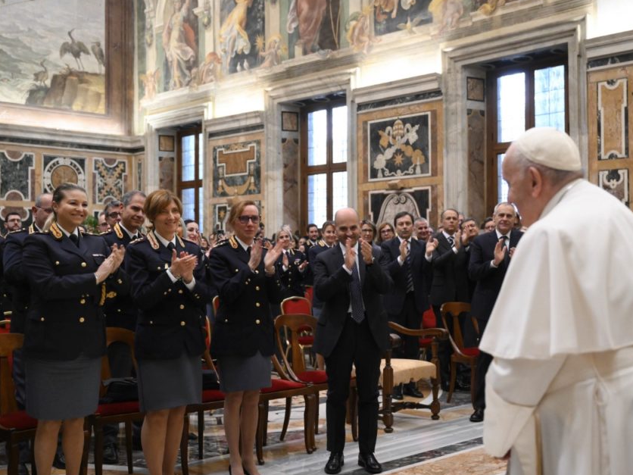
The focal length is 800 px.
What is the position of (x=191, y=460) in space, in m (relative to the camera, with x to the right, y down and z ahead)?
(-0.97, 1.72, 6.23)

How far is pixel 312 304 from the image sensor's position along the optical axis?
32.0 ft

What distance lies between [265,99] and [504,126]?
18.6 feet

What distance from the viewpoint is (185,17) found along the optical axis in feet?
64.0

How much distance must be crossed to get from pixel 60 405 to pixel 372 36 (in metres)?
11.9

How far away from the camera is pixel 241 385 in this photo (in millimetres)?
5387

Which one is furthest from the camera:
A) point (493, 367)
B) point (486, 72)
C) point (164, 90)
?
point (164, 90)

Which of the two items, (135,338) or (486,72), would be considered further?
(486,72)

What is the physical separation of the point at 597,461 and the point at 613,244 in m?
0.67

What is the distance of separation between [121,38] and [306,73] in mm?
7069

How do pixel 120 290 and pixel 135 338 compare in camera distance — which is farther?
pixel 120 290

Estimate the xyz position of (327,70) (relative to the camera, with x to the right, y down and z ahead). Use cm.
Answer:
(22, -334, 1601)

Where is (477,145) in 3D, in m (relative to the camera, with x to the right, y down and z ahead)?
(2.80, -1.61, 13.88)

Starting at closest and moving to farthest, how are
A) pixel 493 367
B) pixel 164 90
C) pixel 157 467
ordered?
pixel 493 367, pixel 157 467, pixel 164 90

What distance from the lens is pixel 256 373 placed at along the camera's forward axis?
5.43 meters

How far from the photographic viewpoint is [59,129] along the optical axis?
1995cm

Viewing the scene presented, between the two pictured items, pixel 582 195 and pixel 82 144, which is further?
pixel 82 144

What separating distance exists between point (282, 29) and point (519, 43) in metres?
5.93

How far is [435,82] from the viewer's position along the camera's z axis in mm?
13881

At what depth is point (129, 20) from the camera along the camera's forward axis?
21.3 metres

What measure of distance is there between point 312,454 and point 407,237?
3620 mm

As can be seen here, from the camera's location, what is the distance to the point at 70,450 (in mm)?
4625

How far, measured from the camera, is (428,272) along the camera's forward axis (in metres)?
9.40
